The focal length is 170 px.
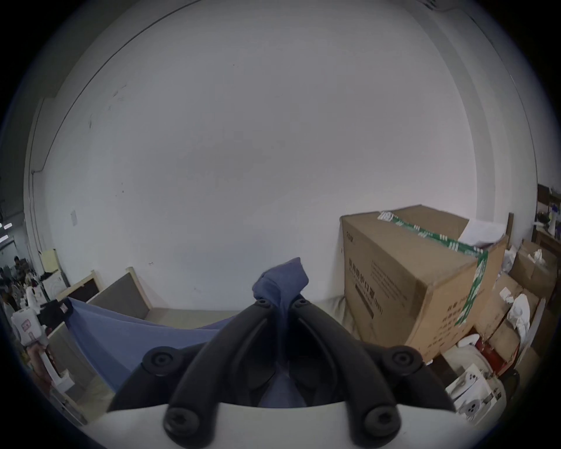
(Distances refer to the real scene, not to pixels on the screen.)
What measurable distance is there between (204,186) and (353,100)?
2.982ft

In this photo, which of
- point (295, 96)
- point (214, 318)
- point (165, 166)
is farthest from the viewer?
point (214, 318)

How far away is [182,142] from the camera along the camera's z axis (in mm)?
730

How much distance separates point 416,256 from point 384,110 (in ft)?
2.677

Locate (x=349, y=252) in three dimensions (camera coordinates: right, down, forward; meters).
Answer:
(0.337, 0.135, 0.758)

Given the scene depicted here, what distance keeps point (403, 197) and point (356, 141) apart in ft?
1.390

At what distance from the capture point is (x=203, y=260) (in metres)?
0.894

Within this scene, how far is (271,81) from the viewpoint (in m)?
0.644

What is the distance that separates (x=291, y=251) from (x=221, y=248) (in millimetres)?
382

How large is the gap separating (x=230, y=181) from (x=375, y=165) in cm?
74.9

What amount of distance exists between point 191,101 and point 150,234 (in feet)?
2.794

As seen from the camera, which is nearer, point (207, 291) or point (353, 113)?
point (353, 113)

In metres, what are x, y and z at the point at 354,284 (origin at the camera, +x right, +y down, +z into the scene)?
(0.356, 0.287, 0.714)

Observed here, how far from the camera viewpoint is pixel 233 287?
93.3 centimetres

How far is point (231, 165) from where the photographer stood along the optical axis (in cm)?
76.3

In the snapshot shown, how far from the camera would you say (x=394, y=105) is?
63.9 cm

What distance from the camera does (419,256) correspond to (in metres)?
0.330

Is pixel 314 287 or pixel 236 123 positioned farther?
pixel 314 287

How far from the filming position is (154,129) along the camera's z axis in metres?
0.702

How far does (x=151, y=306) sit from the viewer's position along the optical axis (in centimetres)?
100.4

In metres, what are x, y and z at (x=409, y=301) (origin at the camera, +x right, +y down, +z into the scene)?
(0.305, 0.180, 0.286)

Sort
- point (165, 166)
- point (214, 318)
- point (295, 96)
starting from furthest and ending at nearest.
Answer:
point (214, 318)
point (165, 166)
point (295, 96)
